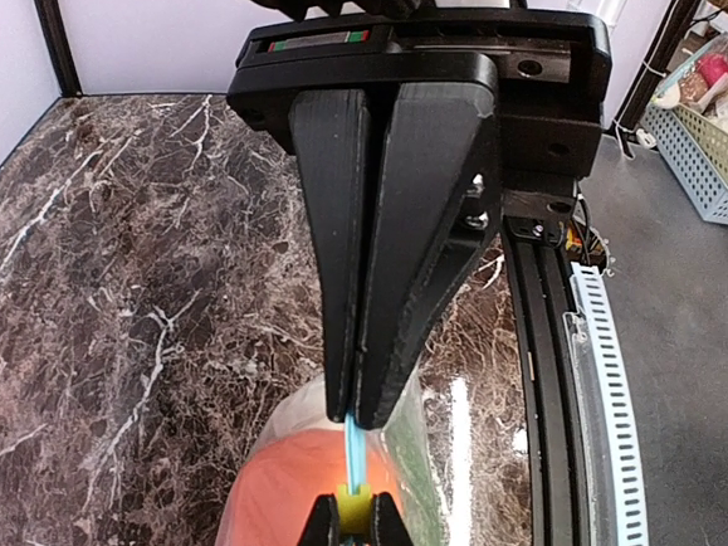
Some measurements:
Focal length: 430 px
The spot at pixel [400, 151] is how far from the camera? Use inches. Use a full sentence.
Answer: The distance from the camera to the spot at pixel [400, 151] is 3.4 inches.
Determine the distance from the spot at pixel [265, 35] to the spot at pixel [400, 151]. Use inches. Use a full sentence.
Answer: In the real scene, the spot at pixel [265, 35] and the spot at pixel [400, 151] are separated by 2.3 inches, point to point.
Distance, the spot at pixel [594, 218] to the spot at pixel [587, 469]? Use inches. Use a full sentence.
Answer: The estimated distance from the spot at pixel [587, 469] to the spot at pixel [594, 218] is 13.2 inches.
So which is further, the spot at pixel [587, 469] or the spot at pixel [265, 35]? Use a full sentence.
Answer: Between the spot at pixel [587, 469] and the spot at pixel [265, 35], the greater distance from the camera belongs to the spot at pixel [587, 469].
